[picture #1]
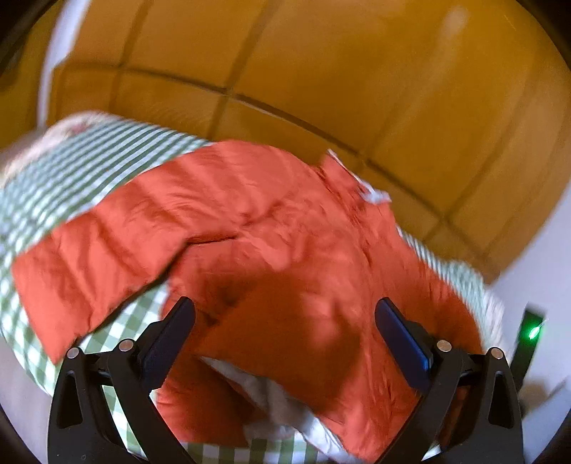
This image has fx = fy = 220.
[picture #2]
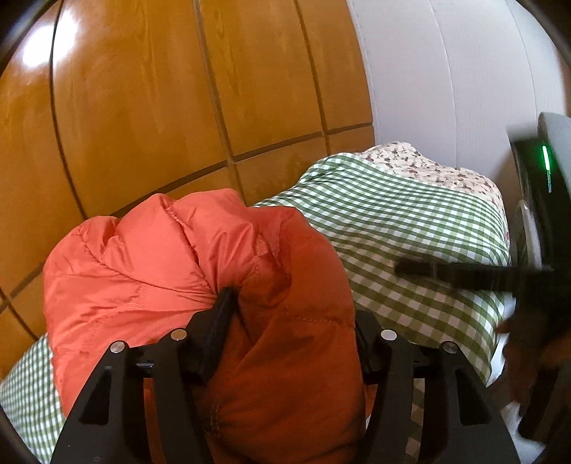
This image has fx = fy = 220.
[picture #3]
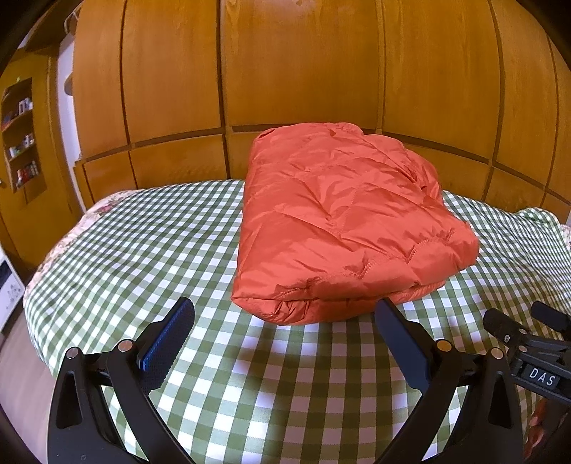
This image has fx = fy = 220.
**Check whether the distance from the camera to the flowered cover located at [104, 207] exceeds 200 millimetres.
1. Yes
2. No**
1

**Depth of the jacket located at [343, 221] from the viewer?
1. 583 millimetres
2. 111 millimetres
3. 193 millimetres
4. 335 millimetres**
3

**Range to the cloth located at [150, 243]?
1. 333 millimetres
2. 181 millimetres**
1

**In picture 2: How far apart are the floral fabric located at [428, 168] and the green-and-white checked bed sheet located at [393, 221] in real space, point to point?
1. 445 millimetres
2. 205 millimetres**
1

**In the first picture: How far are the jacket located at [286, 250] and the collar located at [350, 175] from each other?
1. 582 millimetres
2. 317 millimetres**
2

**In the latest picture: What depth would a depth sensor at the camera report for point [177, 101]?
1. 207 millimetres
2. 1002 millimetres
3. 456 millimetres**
3

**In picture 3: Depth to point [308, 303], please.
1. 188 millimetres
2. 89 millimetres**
1

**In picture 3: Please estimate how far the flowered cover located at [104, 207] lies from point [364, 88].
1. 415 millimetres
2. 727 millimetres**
2

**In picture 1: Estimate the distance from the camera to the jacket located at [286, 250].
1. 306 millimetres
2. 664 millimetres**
1

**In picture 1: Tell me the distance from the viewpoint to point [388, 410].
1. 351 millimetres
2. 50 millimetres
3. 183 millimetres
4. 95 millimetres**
3

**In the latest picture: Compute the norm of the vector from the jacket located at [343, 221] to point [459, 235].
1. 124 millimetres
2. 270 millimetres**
1

